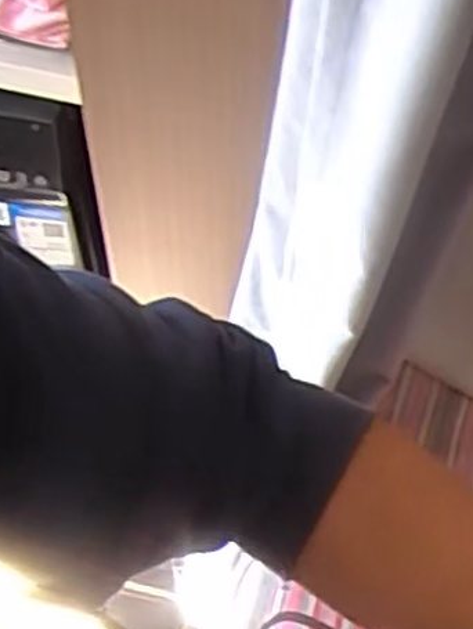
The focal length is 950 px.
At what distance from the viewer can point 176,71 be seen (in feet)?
3.220

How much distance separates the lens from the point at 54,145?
103.3 centimetres

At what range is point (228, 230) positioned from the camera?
1051 mm

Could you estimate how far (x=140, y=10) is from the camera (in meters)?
0.943

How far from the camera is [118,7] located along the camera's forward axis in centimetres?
94.1

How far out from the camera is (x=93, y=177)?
1.047 metres

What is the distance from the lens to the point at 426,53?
2.260 ft

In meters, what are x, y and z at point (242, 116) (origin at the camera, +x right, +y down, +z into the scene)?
(0.007, -0.202, 0.994)

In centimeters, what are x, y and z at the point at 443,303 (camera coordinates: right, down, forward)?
(27.9, -1.4, 127.6)

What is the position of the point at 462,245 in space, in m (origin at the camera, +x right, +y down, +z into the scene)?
(0.313, -0.095, 1.311)

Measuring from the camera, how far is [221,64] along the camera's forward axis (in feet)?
3.188

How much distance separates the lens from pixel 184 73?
98.3 centimetres
